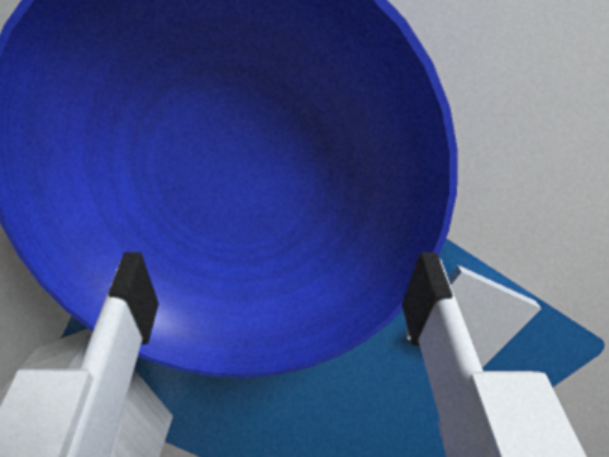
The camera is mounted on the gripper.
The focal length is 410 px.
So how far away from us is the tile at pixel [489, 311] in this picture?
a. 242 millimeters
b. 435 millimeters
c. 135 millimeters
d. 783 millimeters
a.

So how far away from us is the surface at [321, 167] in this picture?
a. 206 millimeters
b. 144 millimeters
a.

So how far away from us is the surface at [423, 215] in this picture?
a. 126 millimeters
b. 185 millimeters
b.

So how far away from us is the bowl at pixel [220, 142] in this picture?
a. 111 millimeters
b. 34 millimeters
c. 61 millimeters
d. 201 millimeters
d.

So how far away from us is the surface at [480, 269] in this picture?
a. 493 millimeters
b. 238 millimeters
b.

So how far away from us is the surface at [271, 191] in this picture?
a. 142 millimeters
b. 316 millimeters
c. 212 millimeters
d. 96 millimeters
c.

